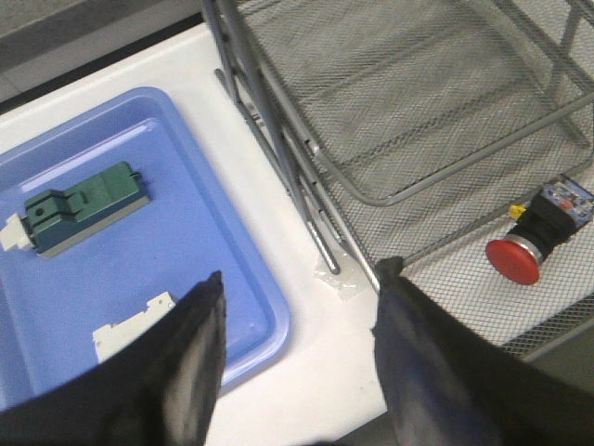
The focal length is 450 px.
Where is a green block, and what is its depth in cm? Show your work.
Pixel: (62, 217)
Endpoints: (73, 185), (97, 231)
Size in the image = sqrt((97 - 73)**2 + (231 - 185)**2) = 52 px
Physical size ~ 5.1 cm
Depth = focal length * physical size / size in the image = 450 * 5.1 / 52 = 44.1 cm
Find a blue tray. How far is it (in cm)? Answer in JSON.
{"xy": [188, 234], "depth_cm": 46.1}
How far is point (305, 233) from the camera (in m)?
0.456
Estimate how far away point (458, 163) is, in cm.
29.5
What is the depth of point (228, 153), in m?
0.502
